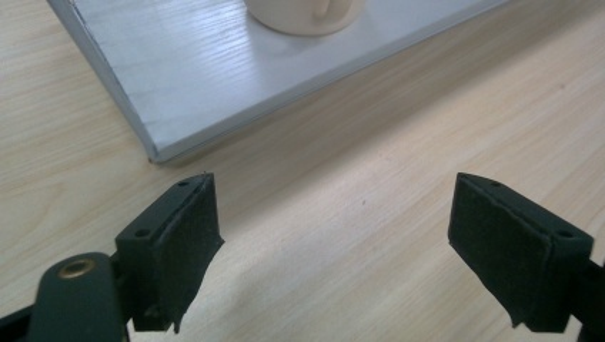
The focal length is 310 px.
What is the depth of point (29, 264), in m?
0.13
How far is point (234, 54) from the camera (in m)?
0.19
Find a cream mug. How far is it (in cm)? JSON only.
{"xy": [297, 17], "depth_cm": 18.3}
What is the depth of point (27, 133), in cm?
16.8
